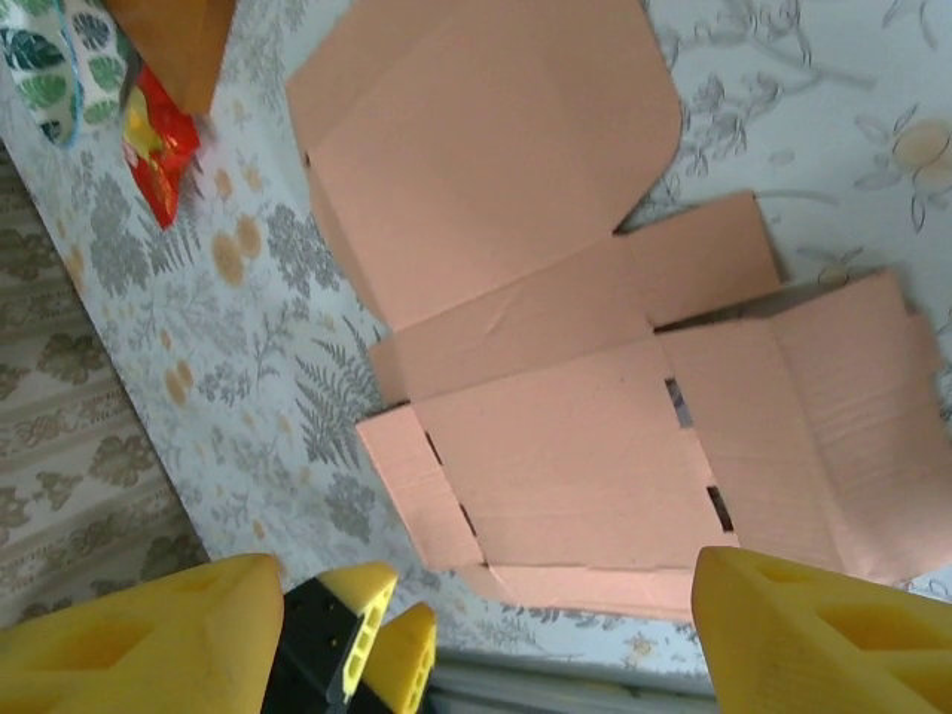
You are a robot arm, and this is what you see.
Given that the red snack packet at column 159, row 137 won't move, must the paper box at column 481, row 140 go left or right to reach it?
left
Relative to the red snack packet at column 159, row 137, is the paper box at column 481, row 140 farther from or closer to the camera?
closer
